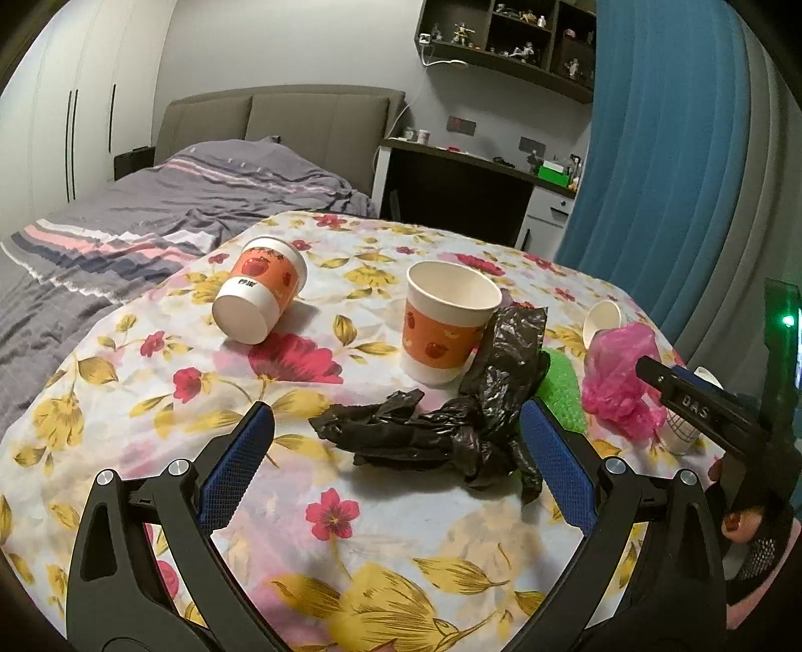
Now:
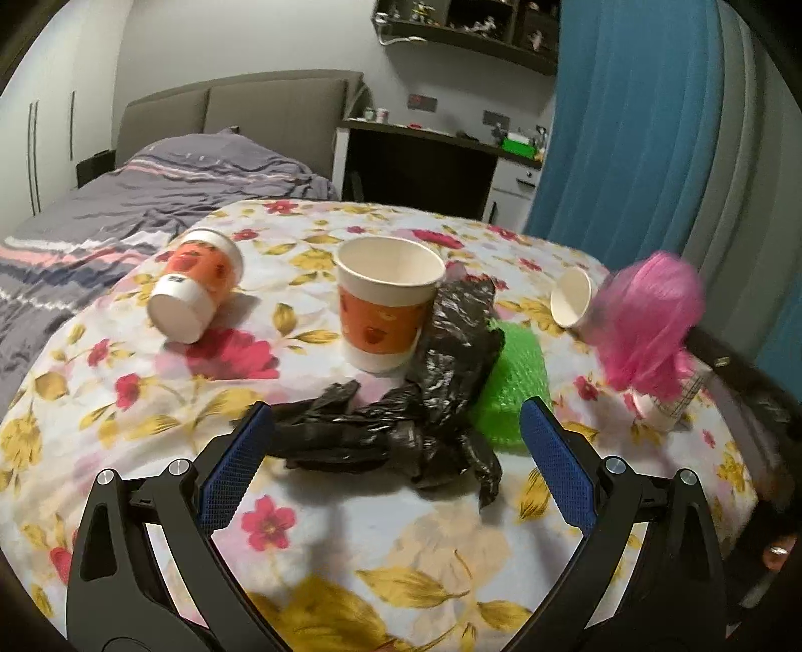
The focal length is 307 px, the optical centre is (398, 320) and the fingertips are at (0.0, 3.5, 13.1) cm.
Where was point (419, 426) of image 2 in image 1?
[477, 431]
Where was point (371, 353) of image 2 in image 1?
[430, 366]
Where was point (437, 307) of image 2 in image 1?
[497, 329]
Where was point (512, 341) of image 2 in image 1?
[552, 363]
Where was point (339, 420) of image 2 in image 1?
[409, 422]
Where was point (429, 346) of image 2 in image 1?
[489, 363]
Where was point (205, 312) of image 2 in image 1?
[272, 316]
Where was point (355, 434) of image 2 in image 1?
[423, 435]
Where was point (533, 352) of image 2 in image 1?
[569, 374]
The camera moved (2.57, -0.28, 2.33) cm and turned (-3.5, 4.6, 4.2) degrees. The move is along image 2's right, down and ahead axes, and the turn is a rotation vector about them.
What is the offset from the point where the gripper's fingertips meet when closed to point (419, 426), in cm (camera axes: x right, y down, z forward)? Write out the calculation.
Match in image 1: (477, 431)
Lens distortion: too large to triangulate
Depth ≈ 14.8 cm
Right of the camera ≈ 1.1 cm
Down from the camera ≈ 5.4 cm
Offset = (right, down, depth) − fingertips = (1.1, 5.4, 14.8) − (0.0, 3.5, 13.1) = (1.1, 1.9, 1.7) cm
Is that point where the fingertips would close? no
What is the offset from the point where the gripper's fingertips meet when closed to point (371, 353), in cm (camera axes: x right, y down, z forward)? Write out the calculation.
Match in image 1: (430, 366)
Lens distortion: small
With the camera's turn undone = (430, 366) rotated by (3.5, -4.6, -4.2) degrees = (408, 345)
Disparity in x = 408 − 371 = 37 px
Pixels from centre = 408 − 398 = 10 px
Depth = (focal length × move right − pixels from centre × move ahead) ÷ disparity = (307 × 2.57 − 10 × 2.33) ÷ 37 = (788.99 − 23.3) ÷ 37 = 765.69 ÷ 37 = 20.7 cm
Right of the camera = (x − centre x) × depth ÷ focal length = (371 − 398) × 20.7 ÷ 307 = -1.8 cm
Down from the camera = (y − centre y) × depth ÷ focal length = (353 − 320) × 20.7 ÷ 307 = 2.2 cm
Offset = (right, down, depth) − fingertips = (-1.8, 2.2, 20.7) − (0.0, 3.5, 13.1) = (-1.8, -1.3, 7.6) cm
Is that point where the fingertips would close? no
